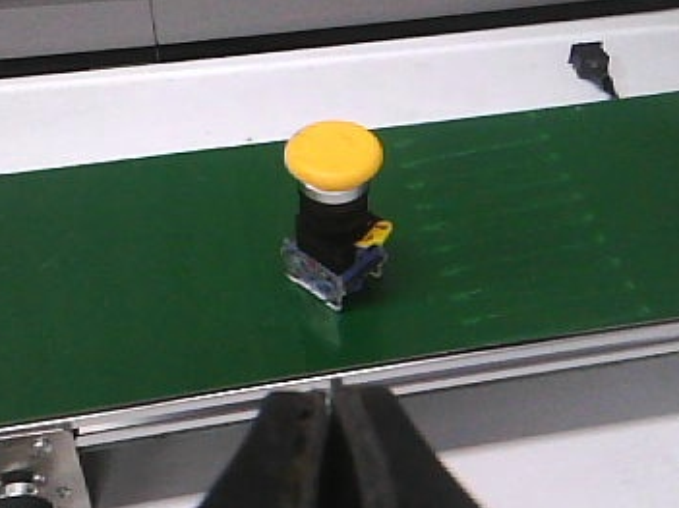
Q1. I need the actual distance from the surface at (594, 47) to the surface at (265, 507), not the on-screen one.
A. 312 mm
B. 598 mm
A1. B

Q2. I need the actual distance from the surface at (192, 279) to the surface at (505, 213), not the on-screen one.
A. 148 mm
B. 71 mm
C. 34 mm
D. 17 mm
A2. A

Q3. I need the actual distance from the surface at (178, 331) to the surface at (414, 476), not the on-screen one.
A. 144 mm
B. 309 mm
A3. B

Q4. Camera distance of the surface at (192, 279)?
A. 199 mm
B. 414 mm
A4. B

Q5. If I'm looking through this camera, how far away is the surface at (503, 242)?
A. 430 mm
B. 3731 mm
C. 1816 mm
D. 883 mm
A5. A

Q6. farther from camera: the surface at (414, 476) than the surface at (594, 47)?
A. Yes
B. No
A6. B

Q7. Relative to the camera, is the surface at (265, 507) nearer than the surface at (505, 213)?
A. Yes
B. No
A7. A

Q8. Please report the distance between the lens and the surface at (178, 331).
A. 196 mm
B. 794 mm
C. 394 mm
A8. C

